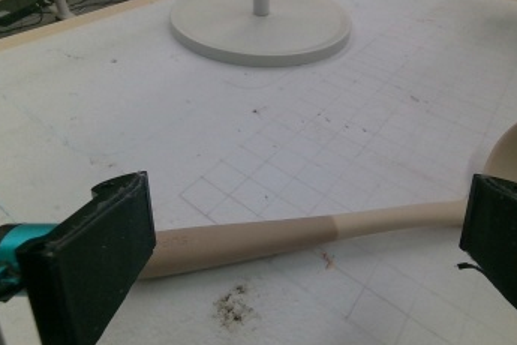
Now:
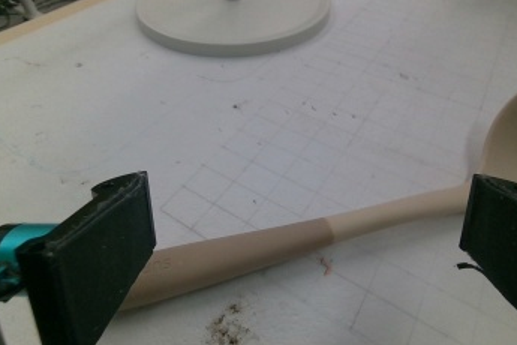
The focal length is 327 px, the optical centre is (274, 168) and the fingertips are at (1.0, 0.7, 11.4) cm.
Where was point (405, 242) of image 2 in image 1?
[403, 247]
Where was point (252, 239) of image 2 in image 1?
[261, 228]
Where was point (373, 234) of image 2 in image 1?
[374, 237]
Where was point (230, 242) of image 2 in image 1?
[241, 228]
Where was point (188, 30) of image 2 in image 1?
[216, 39]
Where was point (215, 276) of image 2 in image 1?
[225, 258]
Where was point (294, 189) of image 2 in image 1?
[304, 190]
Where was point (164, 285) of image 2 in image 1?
[178, 261]
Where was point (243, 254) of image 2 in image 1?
[253, 240]
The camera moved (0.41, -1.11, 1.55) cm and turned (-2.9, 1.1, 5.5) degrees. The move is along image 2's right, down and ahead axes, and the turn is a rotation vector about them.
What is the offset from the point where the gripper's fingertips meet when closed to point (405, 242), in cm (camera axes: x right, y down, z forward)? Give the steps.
Match in image 1: (403, 247)
Lens distortion: small
With the camera's turn undone = (403, 247) rotated by (2.9, -1.1, -5.5) degrees = (401, 217)
Disparity in y = 217 − 242 = -25 px
Pixels from centre = 217 − 168 = 49 px
Depth = (focal length × move down − pixels from centre × move ahead) / disparity = (327 × (-1.11) − 49 × 1.55) / (-25) = (-362.97 − 75.95) / (-25) = -438.92 / (-25) = 17.6 cm
Right of the camera = (x − centre x) × depth / focal length = (405 − 274) × 17.6 / 327 = 7.1 cm
Down from the camera = (y − centre y) × depth / focal length = (242 − 168) × 17.6 / 327 = 4.0 cm
Offset = (right, down, depth) − fingertips = (7.1, 4.0, 17.6) − (1.0, 0.7, 11.4) = (6.1, 3.3, 6.2) cm
Between the fingers? no
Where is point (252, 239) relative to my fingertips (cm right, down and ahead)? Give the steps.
Match in image 1: (261, 228)
Lens distortion: small
With the camera's turn undone = (261, 228) rotated by (2.9, -1.1, -5.5) degrees = (260, 212)
Disparity in y = 212 − 239 = -27 px
Pixels from centre = 212 − 168 = 44 px
Depth = (focal length × move down − pixels from centre × move ahead) / disparity = (327 × (-1.11) − 44 × 1.55) / (-27) = (-362.97 − 68.2) / (-27) = -431.17 / (-27) = 16.0 cm
Right of the camera = (x − centre x) × depth / focal length = (252 − 274) × 16.0 / 327 = -1.1 cm
Down from the camera = (y − centre y) × depth / focal length = (239 − 168) × 16.0 / 327 = 3.5 cm
Offset = (right, down, depth) − fingertips = (-1.1, 3.5, 16.0) − (1.0, 0.7, 11.4) = (-2.1, 2.8, 4.6) cm
Between the fingers? no
